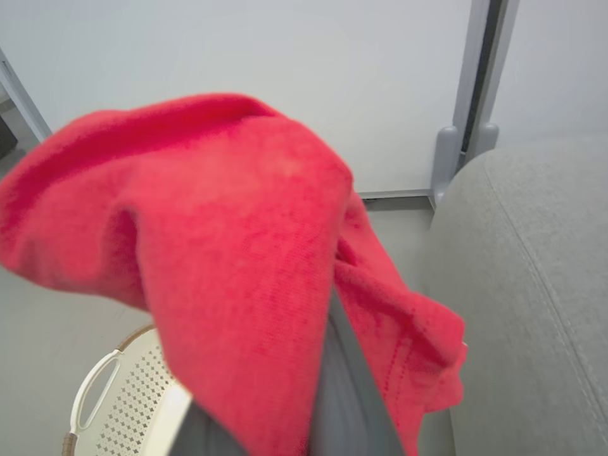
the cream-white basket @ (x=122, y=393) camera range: 45.5 cm
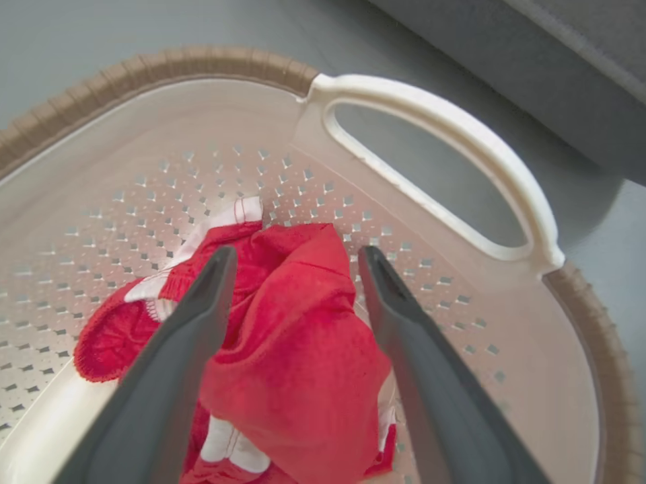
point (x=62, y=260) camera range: 15.4 cm
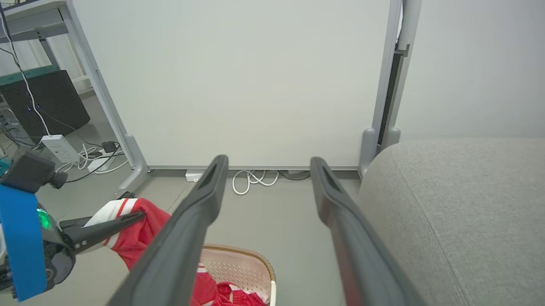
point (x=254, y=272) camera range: 46.4 cm
